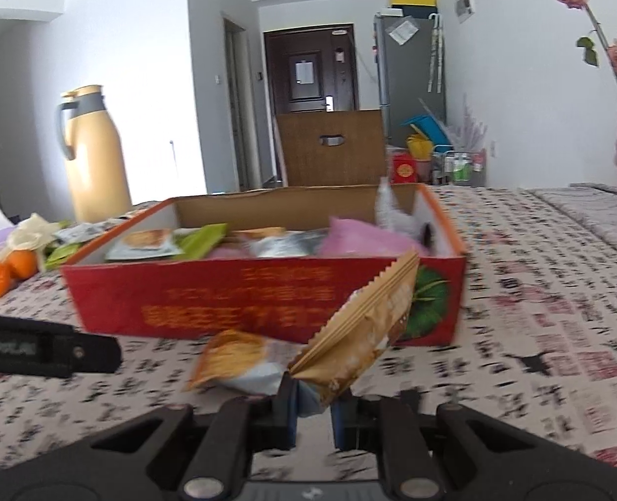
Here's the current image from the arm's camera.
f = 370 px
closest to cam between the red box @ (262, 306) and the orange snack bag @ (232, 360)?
It's the orange snack bag.
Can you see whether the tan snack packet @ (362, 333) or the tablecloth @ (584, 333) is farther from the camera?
The tablecloth lies farther out.
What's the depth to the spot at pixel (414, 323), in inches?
Maybe 9.3in.
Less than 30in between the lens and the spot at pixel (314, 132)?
no
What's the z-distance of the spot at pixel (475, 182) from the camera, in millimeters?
Estimated at 2000mm.
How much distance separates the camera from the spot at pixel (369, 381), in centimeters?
Maybe 21.6cm.
